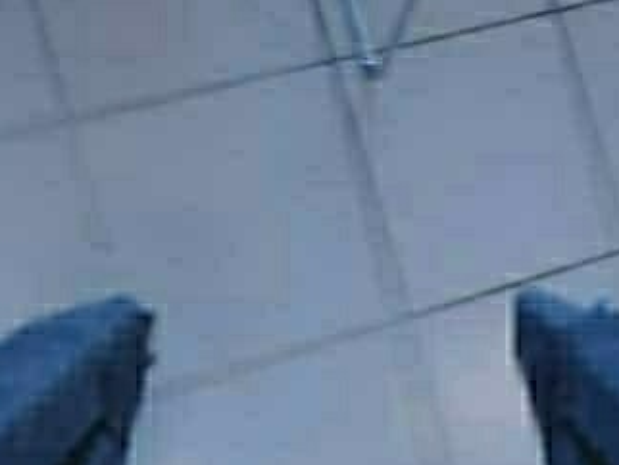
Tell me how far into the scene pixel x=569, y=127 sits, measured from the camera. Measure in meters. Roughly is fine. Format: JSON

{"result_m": 1.4}

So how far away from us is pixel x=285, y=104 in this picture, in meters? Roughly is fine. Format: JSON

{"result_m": 1.3}

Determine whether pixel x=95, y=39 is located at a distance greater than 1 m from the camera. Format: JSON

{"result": true}

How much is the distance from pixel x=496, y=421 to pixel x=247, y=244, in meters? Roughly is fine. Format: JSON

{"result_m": 0.3}

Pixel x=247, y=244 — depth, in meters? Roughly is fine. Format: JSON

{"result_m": 1.3}

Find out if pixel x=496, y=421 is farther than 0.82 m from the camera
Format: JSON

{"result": true}

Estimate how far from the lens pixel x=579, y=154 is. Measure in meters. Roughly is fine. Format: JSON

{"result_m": 1.4}

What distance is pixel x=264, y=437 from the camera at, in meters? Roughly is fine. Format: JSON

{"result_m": 1.3}

